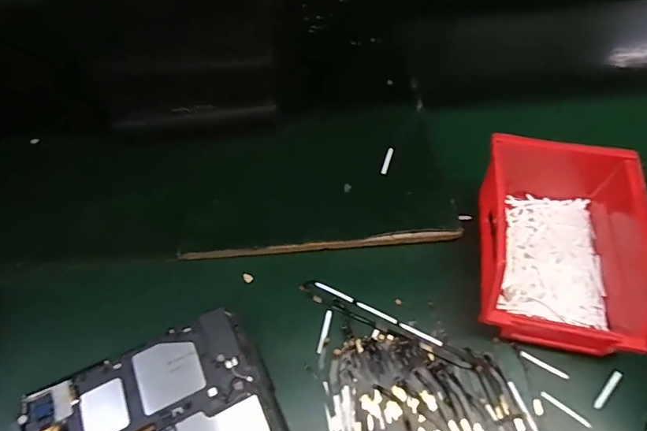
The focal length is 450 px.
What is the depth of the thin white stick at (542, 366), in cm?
31.8
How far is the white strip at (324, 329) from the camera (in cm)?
33.8
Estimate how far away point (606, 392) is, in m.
0.304
